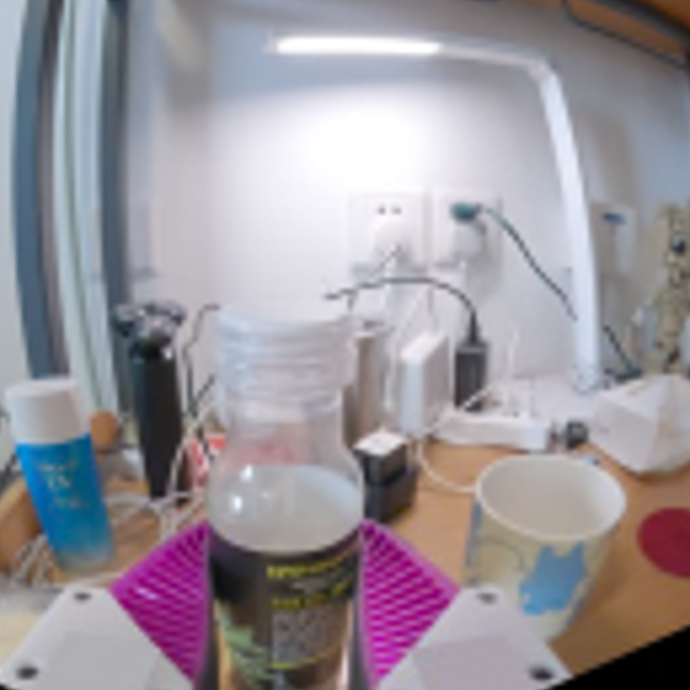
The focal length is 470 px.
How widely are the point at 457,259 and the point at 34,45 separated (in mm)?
461

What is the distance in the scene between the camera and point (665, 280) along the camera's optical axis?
426mm

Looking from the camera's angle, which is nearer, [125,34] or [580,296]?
[125,34]

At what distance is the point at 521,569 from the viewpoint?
0.187 metres

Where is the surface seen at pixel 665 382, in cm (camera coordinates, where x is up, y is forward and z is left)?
(-3.8, 37.2, -31.7)

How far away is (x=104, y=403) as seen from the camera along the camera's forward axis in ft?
1.533

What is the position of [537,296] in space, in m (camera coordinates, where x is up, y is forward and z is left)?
(0.057, 0.543, -0.240)

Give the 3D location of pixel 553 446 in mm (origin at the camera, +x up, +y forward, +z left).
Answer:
(-98, 417, -206)

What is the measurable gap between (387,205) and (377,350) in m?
0.189

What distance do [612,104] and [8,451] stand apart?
3.139 ft

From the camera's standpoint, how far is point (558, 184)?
51.3cm

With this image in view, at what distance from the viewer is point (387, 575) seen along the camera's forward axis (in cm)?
10.9

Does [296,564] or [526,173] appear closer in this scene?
[296,564]

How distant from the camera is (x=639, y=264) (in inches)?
21.53

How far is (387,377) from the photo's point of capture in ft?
1.321

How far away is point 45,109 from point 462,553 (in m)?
0.417

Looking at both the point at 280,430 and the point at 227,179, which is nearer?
the point at 280,430

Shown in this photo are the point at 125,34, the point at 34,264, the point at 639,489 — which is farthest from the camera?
the point at 125,34

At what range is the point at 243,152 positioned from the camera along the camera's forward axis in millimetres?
461

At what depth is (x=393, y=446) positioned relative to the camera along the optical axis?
0.329 m

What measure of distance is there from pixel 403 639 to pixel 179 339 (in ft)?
1.520

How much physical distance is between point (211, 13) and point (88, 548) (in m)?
0.536

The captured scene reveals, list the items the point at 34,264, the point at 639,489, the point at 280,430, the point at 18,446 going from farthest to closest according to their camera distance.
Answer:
the point at 639,489
the point at 34,264
the point at 18,446
the point at 280,430
